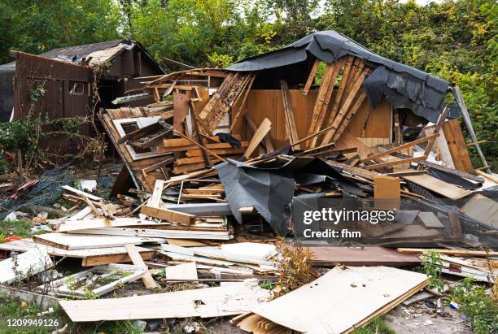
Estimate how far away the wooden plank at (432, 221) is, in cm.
695.7
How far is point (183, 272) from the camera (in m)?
6.090
